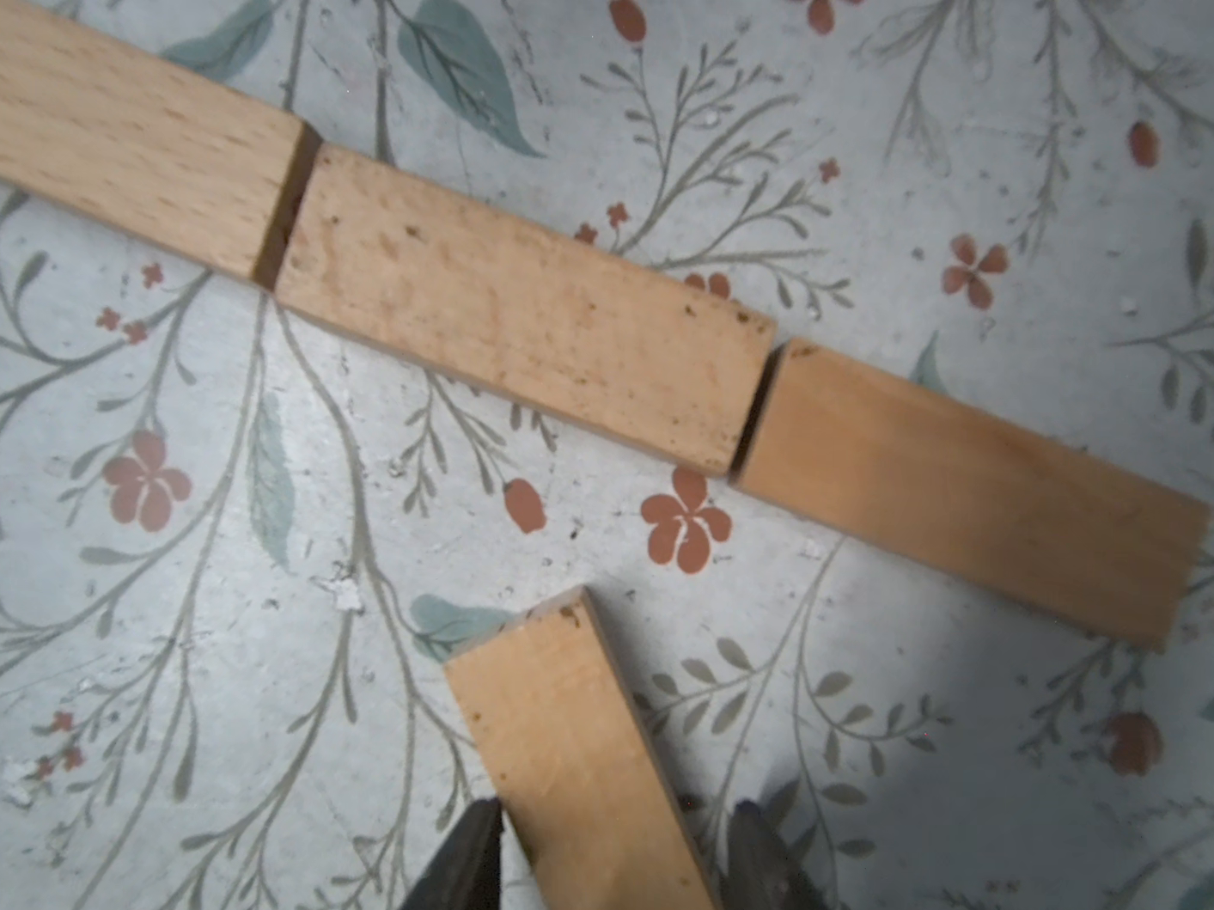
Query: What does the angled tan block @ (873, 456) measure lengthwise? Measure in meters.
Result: 0.076 m
